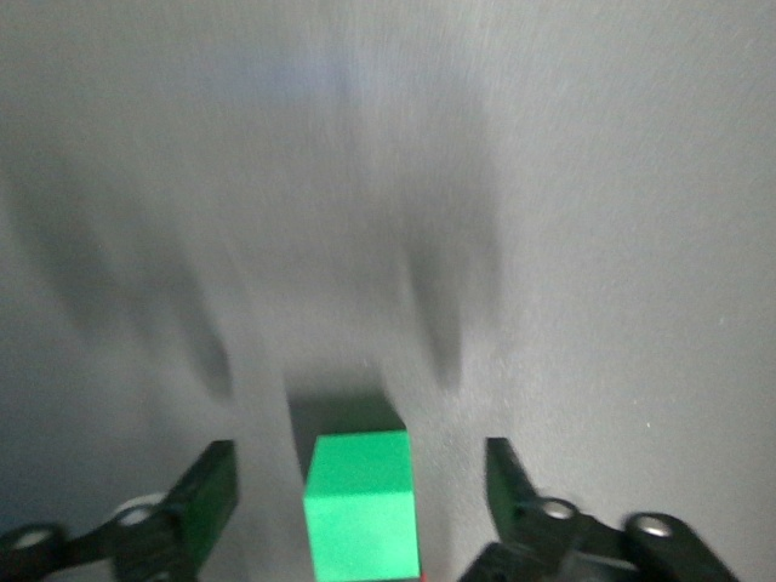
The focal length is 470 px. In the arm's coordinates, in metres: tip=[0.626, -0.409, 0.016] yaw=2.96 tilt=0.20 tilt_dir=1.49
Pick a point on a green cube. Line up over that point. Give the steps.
Green cube: at (359, 503)
Spot straight below the gripper: (362, 473)
Gap right in the image ≈ 0.000 m
Gap up in the image ≈ 0.004 m
Image right, in the arm's axes = (cos(yaw), sin(yaw)) = (cos(2.96), sin(2.96)) = (-0.984, 0.181)
Image up, in the arm's axes = (-sin(yaw), cos(yaw)) = (-0.181, -0.984)
Move = gap right * image right + gap up * image up = 0.000 * (-0.984, 0.181) + 0.004 * (-0.181, -0.984) = (-0.001, -0.004) m
New position = tip + move = (0.626, -0.409) + (-0.001, -0.004) = (0.625, -0.413) m
Distance to move = sqrt((-0.001)^2 + (-0.004)^2) = 0.004 m
Already lined up (within 0.02 m)? 0.004 < 0.02, so yes
